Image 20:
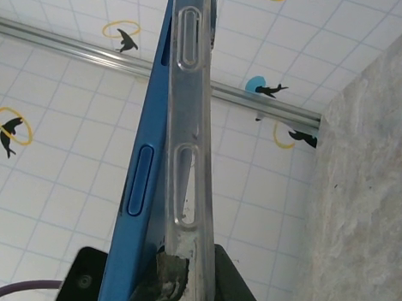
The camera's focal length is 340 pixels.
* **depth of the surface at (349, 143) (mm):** 599
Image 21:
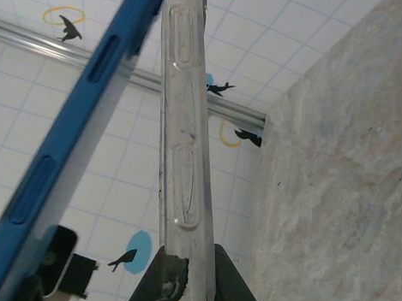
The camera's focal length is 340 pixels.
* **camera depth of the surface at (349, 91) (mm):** 483
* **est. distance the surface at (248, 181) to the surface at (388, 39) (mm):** 442
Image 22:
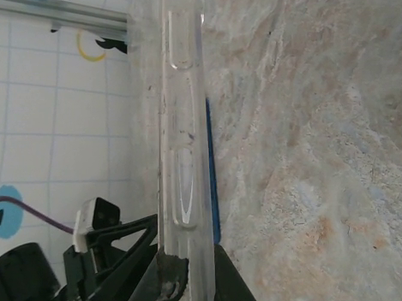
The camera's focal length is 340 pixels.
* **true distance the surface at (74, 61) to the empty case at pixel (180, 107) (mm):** 617
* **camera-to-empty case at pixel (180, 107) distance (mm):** 89
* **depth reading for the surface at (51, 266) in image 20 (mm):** 653
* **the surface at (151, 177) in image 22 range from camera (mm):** 471
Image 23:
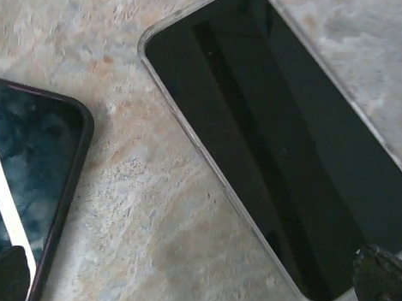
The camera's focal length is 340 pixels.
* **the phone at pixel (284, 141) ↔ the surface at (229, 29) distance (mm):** 61
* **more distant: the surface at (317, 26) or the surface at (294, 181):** surface at (317, 26)
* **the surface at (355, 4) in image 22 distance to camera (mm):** 184
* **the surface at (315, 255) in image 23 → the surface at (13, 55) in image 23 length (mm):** 176
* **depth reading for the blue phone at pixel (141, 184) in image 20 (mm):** 95
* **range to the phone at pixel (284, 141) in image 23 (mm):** 156
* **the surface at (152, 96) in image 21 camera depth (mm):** 798
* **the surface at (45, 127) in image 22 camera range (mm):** 582
